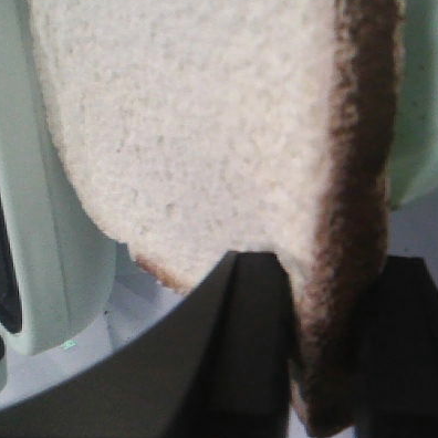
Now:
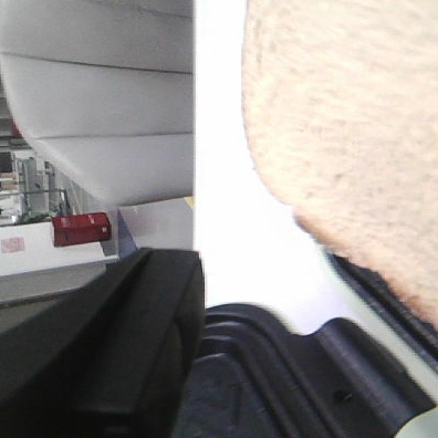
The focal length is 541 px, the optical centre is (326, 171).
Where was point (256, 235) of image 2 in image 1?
out of view
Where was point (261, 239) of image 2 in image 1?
out of view
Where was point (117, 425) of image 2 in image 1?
on the gripper
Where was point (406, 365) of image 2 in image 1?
out of view
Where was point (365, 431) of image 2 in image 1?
out of view
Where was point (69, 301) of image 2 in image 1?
on the gripper
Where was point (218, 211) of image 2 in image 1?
out of view
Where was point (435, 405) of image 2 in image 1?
out of view
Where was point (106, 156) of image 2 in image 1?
out of view
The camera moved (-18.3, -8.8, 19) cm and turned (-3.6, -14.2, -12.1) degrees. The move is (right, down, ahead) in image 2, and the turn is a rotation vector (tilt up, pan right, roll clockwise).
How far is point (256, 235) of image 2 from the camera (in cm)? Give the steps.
Same point in image 1: out of view, so can't triangulate
Estimated depth ≈ 43.7 cm
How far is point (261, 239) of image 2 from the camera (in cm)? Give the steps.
Same point in image 1: out of view, so can't triangulate
Estimated depth ≈ 42.9 cm
